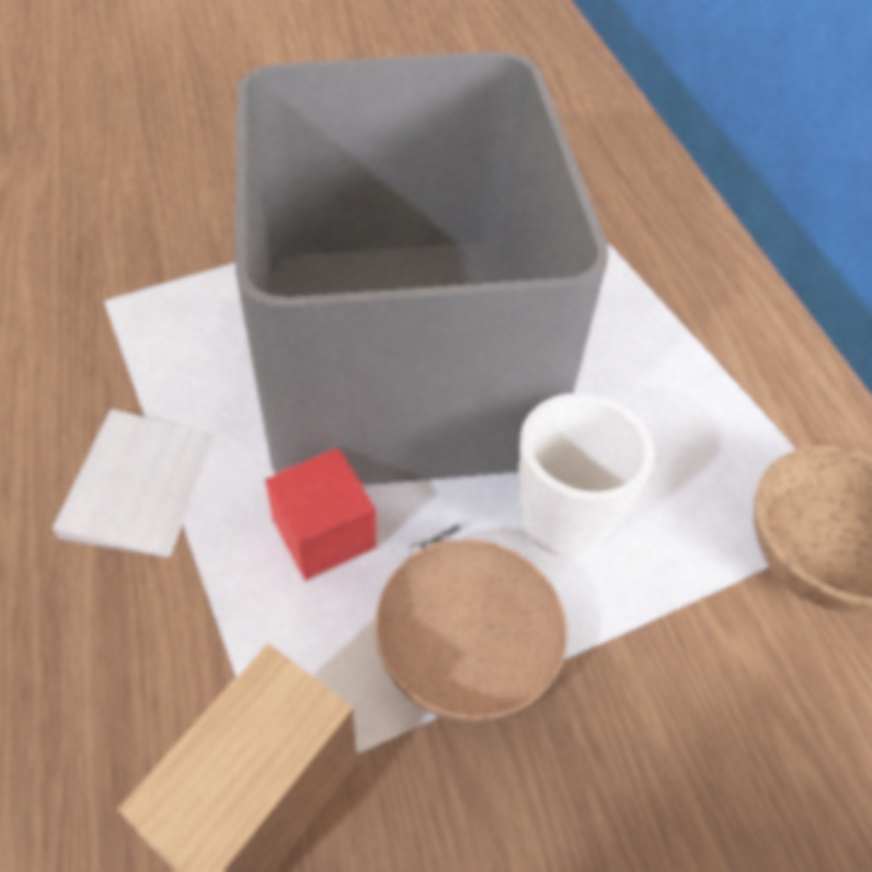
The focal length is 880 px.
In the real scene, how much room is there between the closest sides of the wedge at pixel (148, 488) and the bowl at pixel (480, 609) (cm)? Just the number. 12.5
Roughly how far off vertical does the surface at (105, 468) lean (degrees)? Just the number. 81
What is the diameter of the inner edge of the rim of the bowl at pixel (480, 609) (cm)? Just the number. 9.2
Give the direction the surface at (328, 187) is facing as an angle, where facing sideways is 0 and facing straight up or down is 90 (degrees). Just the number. 0
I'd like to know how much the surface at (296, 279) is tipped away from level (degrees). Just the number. 0
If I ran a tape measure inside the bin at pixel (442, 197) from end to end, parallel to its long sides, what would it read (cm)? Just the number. 19.5
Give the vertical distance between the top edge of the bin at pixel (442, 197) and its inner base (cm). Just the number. 14.6
